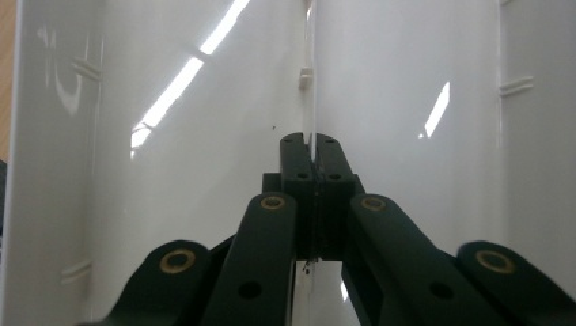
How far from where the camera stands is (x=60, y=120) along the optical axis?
0.136 meters

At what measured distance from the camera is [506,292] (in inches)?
2.04

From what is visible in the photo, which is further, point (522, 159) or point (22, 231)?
point (522, 159)

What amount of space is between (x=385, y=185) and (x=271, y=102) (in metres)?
0.082

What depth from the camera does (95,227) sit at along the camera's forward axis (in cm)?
16.2

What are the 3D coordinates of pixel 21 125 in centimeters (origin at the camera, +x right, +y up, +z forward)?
(-10.1, 1.4, 11.1)

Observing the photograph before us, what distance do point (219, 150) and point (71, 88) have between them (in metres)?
0.078

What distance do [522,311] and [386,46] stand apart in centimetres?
15.9

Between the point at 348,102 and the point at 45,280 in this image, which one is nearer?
the point at 45,280

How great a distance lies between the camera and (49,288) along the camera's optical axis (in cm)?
12.9

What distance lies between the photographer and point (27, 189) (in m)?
0.115

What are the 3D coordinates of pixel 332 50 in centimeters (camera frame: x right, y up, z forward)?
(2.6, 6.6, 17.4)

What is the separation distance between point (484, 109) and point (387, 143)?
0.064 meters

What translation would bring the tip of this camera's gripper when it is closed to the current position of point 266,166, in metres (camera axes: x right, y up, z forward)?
(-0.017, -0.006, 0.062)

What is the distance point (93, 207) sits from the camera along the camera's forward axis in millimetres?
162

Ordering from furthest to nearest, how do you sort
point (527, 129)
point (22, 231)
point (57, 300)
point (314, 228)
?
point (527, 129) > point (57, 300) > point (22, 231) > point (314, 228)

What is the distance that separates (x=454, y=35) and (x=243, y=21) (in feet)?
0.417

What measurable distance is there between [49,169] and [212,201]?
0.076 meters

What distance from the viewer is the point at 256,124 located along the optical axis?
6.69 inches

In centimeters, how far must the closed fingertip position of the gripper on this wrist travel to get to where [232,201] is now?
7.5

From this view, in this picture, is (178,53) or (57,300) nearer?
(57,300)

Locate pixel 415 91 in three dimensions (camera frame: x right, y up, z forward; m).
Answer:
(0.076, 0.043, 0.175)

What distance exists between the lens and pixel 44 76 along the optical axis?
12.5 cm

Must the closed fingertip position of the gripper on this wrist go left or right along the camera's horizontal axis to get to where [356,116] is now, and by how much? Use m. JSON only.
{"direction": "right", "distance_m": 0.035}

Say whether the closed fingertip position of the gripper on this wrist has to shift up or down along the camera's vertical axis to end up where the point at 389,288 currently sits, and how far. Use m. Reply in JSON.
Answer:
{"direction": "down", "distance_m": 0.029}

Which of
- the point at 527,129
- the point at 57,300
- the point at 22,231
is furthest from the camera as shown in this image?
the point at 527,129

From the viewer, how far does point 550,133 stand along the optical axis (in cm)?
14.8
